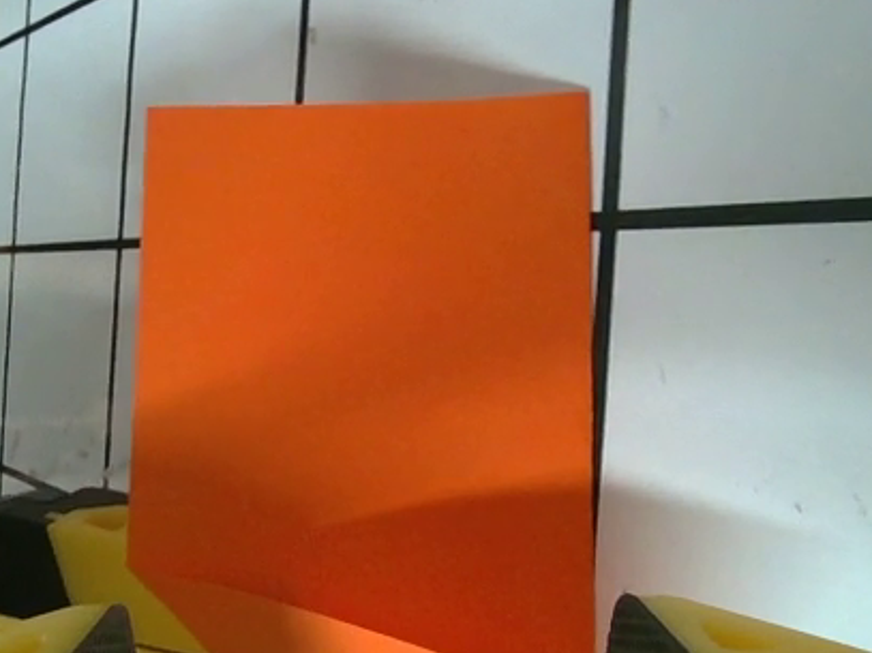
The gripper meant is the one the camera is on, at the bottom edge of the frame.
Given the gripper's current pointing direction, how far ahead of the fingertips is the paper seen at (365, 332)? [mm] Number only.
86
